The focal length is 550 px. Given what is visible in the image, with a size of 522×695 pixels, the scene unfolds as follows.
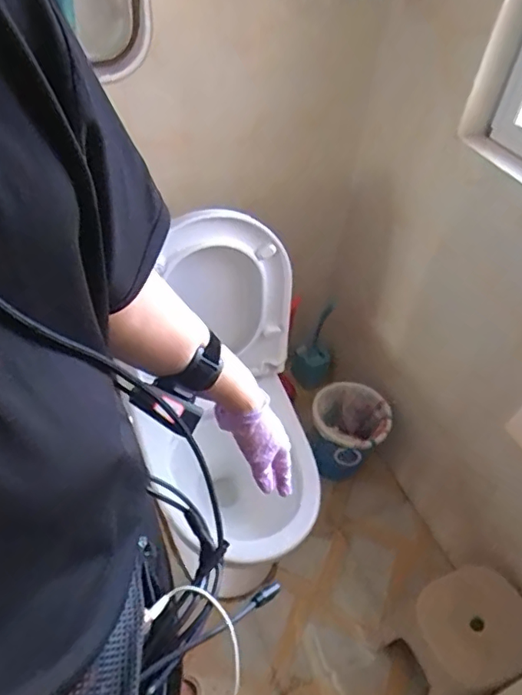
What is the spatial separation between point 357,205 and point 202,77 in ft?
1.619

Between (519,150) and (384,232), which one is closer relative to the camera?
(519,150)

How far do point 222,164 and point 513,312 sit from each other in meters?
0.776

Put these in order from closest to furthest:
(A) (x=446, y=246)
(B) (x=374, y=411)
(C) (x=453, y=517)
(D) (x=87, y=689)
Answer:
(D) (x=87, y=689)
(A) (x=446, y=246)
(C) (x=453, y=517)
(B) (x=374, y=411)

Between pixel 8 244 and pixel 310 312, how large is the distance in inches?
57.55

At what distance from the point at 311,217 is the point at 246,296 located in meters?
0.549

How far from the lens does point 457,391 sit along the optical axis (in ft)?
3.933

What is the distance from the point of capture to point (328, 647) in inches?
50.63

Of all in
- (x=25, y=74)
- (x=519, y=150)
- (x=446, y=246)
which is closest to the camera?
(x=25, y=74)

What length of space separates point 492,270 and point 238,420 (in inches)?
27.51

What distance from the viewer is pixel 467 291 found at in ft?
3.679

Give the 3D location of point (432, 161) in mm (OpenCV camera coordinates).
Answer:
(372, -404, 1183)

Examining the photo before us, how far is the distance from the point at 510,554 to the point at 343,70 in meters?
1.158

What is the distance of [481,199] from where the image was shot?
1.054 metres

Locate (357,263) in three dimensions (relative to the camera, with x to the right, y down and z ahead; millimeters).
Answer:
(257, -224, 1455)

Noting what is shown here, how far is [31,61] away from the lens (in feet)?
0.744

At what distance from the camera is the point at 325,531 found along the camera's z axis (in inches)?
55.80

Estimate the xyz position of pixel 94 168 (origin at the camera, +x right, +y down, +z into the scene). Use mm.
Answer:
(-83, -89, 271)

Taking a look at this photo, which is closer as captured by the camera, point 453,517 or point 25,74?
point 25,74

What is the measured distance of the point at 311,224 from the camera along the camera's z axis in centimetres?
156.6

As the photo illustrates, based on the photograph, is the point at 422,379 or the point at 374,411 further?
the point at 374,411

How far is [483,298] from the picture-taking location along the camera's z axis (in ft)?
3.548

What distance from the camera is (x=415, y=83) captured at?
1.190 meters
